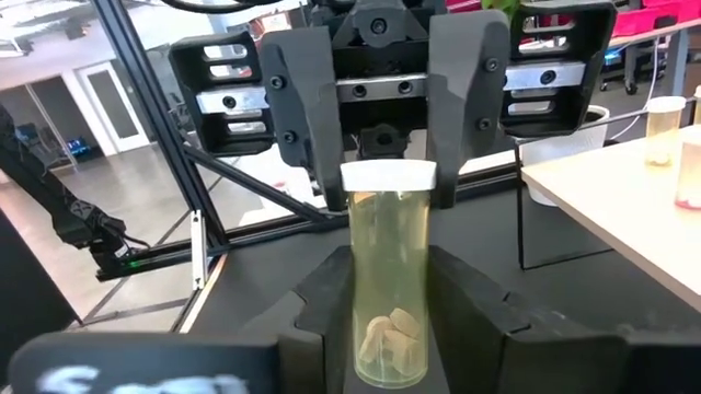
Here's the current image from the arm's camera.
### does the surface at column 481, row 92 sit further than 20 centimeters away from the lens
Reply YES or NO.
NO.

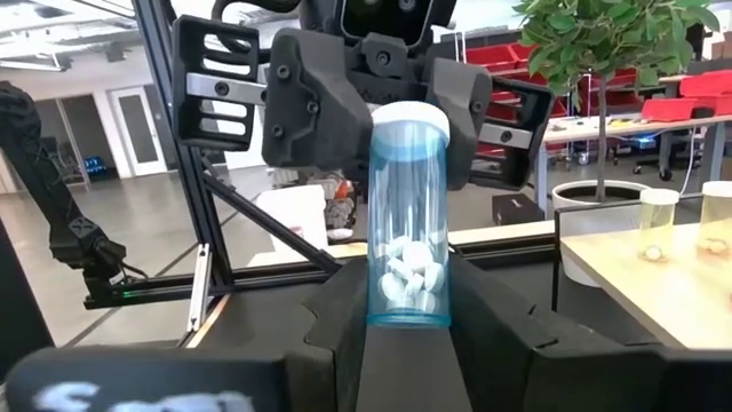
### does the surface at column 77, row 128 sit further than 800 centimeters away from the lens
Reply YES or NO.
NO.

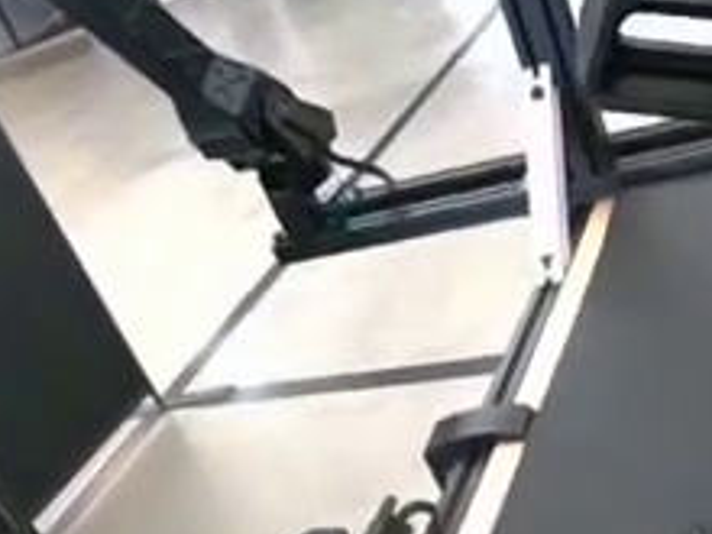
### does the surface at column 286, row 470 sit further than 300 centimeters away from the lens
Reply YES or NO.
NO.

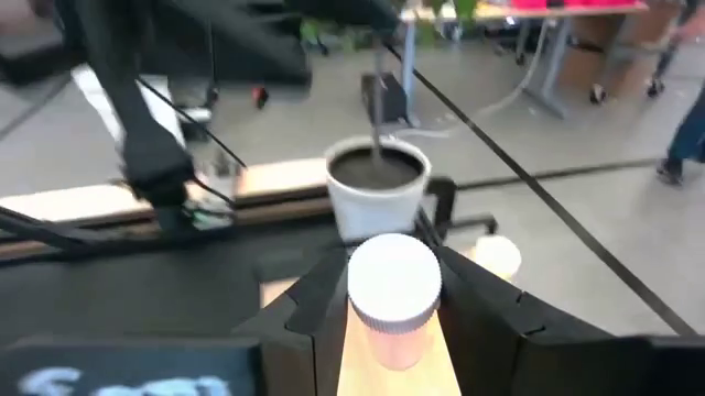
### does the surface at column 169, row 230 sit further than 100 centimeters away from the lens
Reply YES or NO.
NO.

